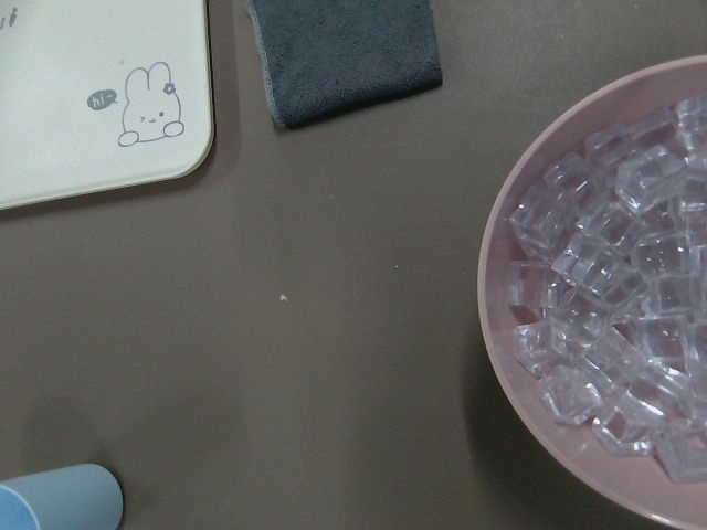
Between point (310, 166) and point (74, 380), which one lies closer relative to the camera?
point (310, 166)

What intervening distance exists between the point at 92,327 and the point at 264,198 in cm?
17.6

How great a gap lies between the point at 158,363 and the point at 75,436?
0.310ft

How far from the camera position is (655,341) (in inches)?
10.12

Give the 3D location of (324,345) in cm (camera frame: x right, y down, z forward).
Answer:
(-2.1, 5.7, 35.5)

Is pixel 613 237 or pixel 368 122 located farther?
pixel 368 122

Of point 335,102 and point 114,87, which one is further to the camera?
point 114,87

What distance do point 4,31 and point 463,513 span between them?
0.55 m

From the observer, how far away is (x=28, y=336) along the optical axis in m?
0.42

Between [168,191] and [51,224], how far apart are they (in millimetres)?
114

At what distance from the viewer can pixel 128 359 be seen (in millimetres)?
395

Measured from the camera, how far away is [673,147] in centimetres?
25.0

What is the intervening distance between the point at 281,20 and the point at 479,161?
0.18 m

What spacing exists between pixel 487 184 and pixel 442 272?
6.4 centimetres

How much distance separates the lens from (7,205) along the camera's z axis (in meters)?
0.43

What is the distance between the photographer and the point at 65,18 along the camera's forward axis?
43.6 cm

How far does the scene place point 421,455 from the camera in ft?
1.09

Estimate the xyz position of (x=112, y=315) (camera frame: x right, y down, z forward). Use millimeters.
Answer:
(-191, 41, 402)

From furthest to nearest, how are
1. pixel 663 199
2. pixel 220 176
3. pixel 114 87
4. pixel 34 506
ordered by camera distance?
1. pixel 114 87
2. pixel 220 176
3. pixel 34 506
4. pixel 663 199

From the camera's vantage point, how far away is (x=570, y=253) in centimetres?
26.9

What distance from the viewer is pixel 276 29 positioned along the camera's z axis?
1.224 feet

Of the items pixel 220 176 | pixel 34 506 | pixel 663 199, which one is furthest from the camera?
pixel 220 176

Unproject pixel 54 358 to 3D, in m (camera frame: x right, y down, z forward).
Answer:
(-0.243, 0.077, 0.413)
